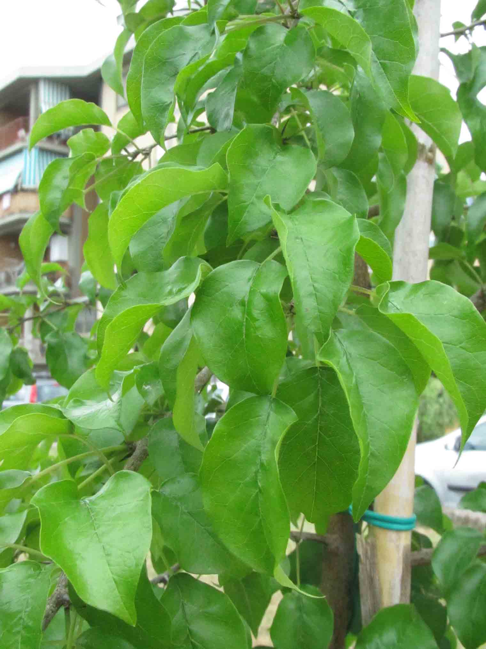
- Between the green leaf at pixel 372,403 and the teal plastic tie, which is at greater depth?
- the teal plastic tie
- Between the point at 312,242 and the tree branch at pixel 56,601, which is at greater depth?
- the tree branch at pixel 56,601
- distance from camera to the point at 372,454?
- about 47.0 cm
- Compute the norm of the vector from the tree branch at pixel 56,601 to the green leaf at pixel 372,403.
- about 21.9 cm
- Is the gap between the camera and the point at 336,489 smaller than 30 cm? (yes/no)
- no
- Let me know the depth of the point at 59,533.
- about 47.6 cm
